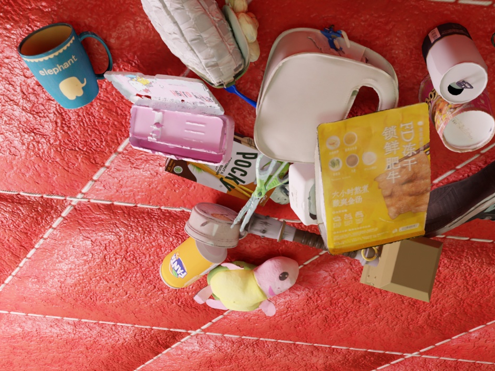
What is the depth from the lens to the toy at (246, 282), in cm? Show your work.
Opposite edges: (193, 298), (297, 262)
Physical size across the view ≈ 23.1 cm
Size in pixels = sqrt((297 - 193)^2 + (298 - 262)^2) = 110 px
Focal length ≈ 480 px
Depth = focal length * physical size / size in pixels = 480 * 23.1 / 110 = 100.8 cm
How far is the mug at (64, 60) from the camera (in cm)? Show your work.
Opposite edges: (35, 30), (93, 99)
Physical size across the view ≈ 13.2 cm
Size in pixels = sqrt((93 - 35)^2 + (99 - 30)^2) = 90 px
Depth = focal length * physical size / size in pixels = 480 * 13.2 / 90 = 70.4 cm
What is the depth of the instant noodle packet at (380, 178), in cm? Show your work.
Opposite edges: (375, 112), (374, 246)
Physical size across the view ≈ 20.3 cm
Size in pixels = sqrt((375 - 374)^2 + (246 - 112)^2) = 134 px
Depth = focal length * physical size / size in pixels = 480 * 20.3 / 134 = 72.7 cm
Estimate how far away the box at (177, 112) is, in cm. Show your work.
Opposite edges: (105, 73), (229, 159)
Physical size across the view ≈ 22.4 cm
Size in pixels = sqrt((229 - 105)^2 + (159 - 73)^2) = 151 px
Depth = focal length * physical size / size in pixels = 480 * 22.4 / 151 = 71.2 cm
